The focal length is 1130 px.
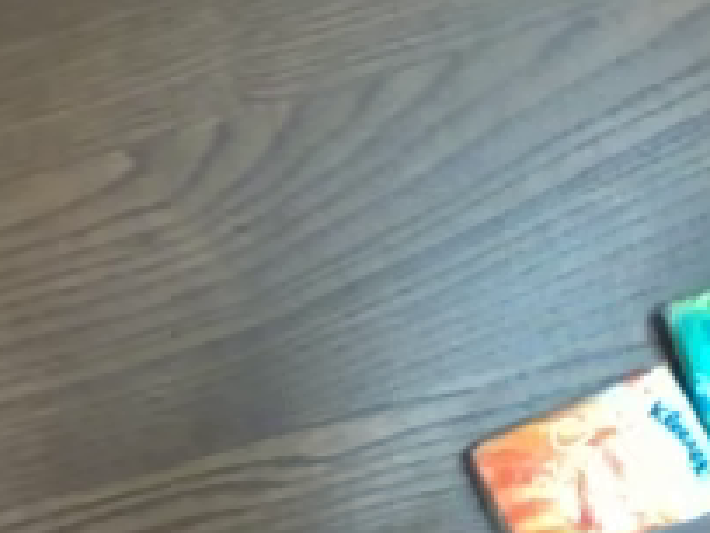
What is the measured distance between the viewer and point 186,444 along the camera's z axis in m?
0.417

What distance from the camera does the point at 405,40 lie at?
1.444 feet

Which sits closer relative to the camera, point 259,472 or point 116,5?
point 259,472

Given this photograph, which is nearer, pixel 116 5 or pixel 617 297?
pixel 617 297

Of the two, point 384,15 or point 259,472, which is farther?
point 384,15

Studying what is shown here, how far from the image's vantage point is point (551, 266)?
42.3 cm

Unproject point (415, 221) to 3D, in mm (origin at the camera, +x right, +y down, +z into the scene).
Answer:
(22, -17, 428)

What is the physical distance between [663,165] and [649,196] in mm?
13

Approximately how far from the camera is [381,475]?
413 millimetres

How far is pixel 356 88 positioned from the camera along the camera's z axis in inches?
17.23

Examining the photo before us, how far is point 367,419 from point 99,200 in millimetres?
133

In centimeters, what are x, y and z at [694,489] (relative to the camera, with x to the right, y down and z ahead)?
(11.1, 7.3, 37.8)

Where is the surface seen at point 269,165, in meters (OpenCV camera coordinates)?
(-0.033, -0.039, 0.434)

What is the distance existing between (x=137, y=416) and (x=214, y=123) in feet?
0.380

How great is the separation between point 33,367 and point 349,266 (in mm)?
126

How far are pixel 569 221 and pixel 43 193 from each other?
201 millimetres

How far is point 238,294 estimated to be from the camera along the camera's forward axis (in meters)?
0.426

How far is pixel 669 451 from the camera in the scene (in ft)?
1.248

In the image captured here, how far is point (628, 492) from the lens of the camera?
37.9 cm

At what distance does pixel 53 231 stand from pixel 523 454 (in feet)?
0.640

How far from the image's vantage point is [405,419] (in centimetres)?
41.6
